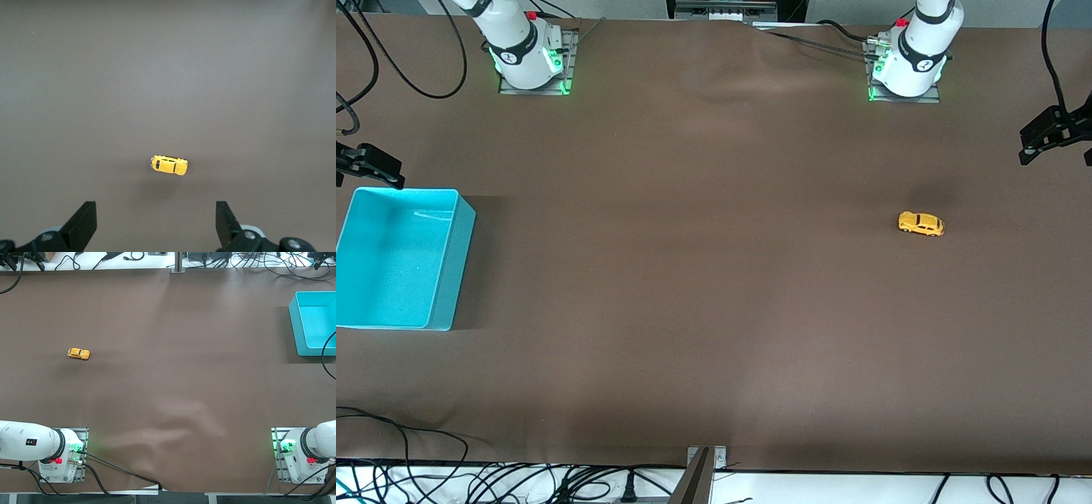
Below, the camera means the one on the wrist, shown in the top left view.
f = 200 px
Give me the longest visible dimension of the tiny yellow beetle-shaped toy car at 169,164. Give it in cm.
11.0 cm
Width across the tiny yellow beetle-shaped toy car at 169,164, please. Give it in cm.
4.6 cm
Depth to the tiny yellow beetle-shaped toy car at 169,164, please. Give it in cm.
59.0 cm
